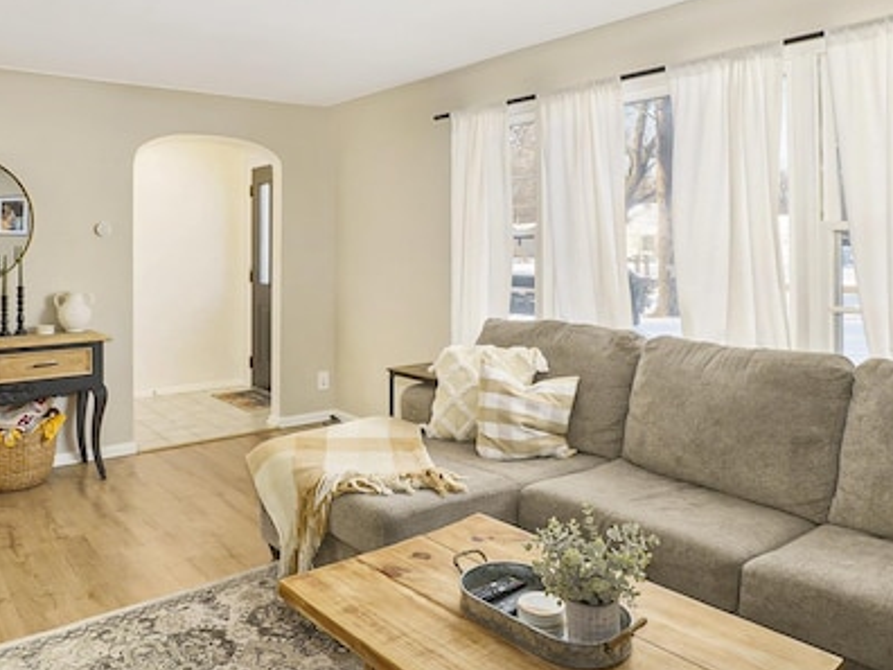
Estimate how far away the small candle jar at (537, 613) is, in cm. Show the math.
Opposite edges: (516, 601), (565, 622)
True span ≈ 11.9 cm
Span in pixels = √((565 − 516)² + (622 − 601)²) = 53 px
Focal length ≈ 740 px
Distance = focal length × true span / span in pixels = 740 × 11.9 / 53 = 166.2 cm
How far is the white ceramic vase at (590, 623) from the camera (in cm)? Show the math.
Opposite edges: (564, 623), (623, 623)
True span ≈ 12.5 cm
Span in pixels = 623 − 564 = 59 px
Distance = focal length × true span / span in pixels = 740 × 12.5 / 59 = 156.8 cm
